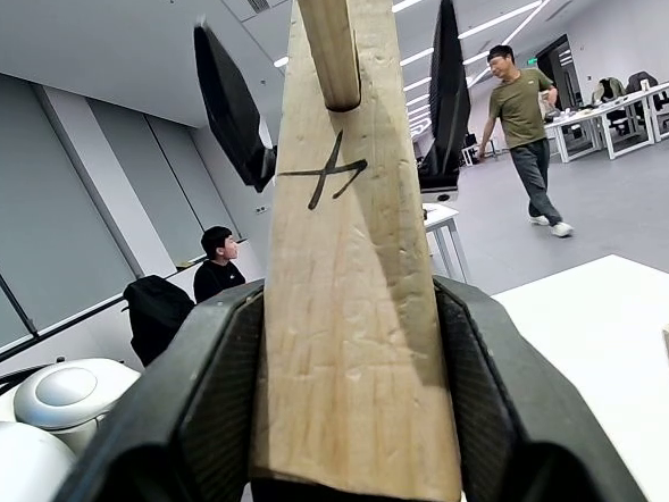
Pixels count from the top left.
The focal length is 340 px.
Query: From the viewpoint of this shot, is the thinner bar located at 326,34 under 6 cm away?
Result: No
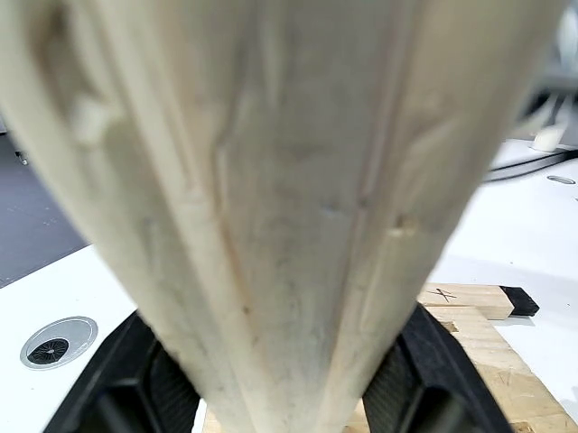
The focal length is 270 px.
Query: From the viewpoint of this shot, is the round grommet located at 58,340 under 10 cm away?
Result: No
